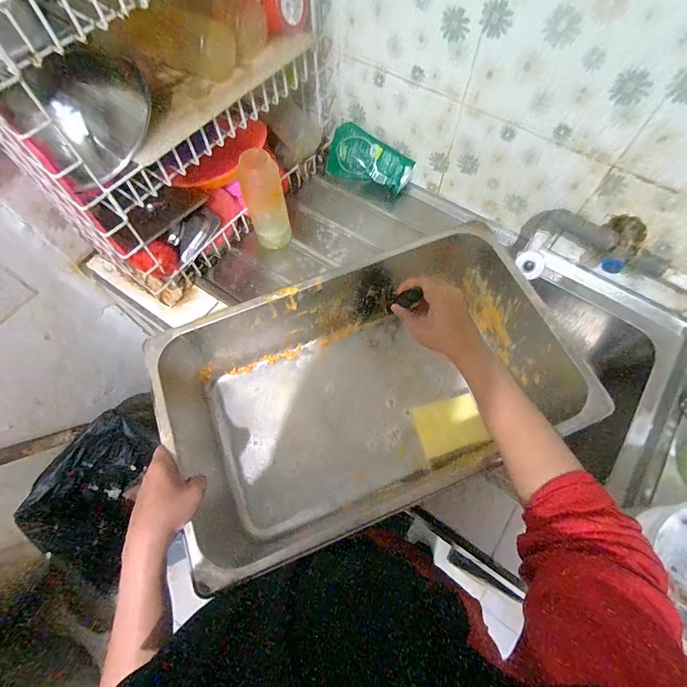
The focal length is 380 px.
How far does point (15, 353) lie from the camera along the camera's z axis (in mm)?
781

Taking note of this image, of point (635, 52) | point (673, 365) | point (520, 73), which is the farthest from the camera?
point (673, 365)

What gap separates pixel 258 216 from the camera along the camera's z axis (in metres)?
0.703

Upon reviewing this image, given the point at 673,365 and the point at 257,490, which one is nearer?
the point at 257,490

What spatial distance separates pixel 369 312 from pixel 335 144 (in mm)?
410

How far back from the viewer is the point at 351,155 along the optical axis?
814 millimetres

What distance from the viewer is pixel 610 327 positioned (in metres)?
0.765

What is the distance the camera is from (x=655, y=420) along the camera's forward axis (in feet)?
2.068

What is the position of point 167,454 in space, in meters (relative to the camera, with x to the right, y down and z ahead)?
(-0.210, 0.133, 0.455)

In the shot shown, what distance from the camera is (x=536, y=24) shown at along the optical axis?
494 millimetres

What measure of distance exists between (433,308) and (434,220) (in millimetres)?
380

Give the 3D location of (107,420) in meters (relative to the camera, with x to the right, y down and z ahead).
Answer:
(-0.662, 0.216, 1.068)

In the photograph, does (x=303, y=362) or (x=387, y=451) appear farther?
(x=303, y=362)

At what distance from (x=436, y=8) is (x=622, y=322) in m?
0.640

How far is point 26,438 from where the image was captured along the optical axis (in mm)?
912

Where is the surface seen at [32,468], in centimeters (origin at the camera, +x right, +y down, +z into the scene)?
(-78.0, 31.4, 95.4)

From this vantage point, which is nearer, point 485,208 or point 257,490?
point 257,490

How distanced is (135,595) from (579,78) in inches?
32.17

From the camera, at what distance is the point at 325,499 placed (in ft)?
1.832

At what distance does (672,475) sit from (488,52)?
69.0 centimetres

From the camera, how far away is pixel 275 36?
2.008 feet

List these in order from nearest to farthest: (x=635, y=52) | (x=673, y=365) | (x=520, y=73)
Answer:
(x=635, y=52) → (x=520, y=73) → (x=673, y=365)

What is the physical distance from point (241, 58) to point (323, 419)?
0.591 meters
